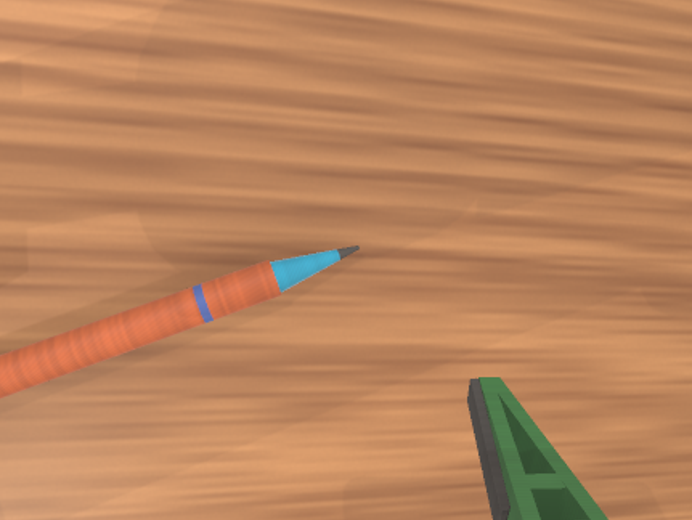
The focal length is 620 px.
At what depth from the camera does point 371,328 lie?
0.132 metres

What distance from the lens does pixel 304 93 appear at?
0.120 meters

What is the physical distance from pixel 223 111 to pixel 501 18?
0.059m

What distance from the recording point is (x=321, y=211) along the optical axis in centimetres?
12.5

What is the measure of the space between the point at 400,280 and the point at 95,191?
0.062 metres

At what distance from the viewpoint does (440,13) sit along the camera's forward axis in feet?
0.400

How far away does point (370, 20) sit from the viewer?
0.119 metres

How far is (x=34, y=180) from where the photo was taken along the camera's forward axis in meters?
0.113

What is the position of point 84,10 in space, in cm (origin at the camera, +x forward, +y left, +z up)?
(10.9, 4.6, 4.4)

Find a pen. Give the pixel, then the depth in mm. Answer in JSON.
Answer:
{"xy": [93, 342], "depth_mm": 114}

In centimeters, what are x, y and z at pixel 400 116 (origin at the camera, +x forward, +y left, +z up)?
(12.4, -1.1, 2.9)

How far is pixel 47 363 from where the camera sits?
11.2 centimetres

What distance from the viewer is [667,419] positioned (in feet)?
0.506
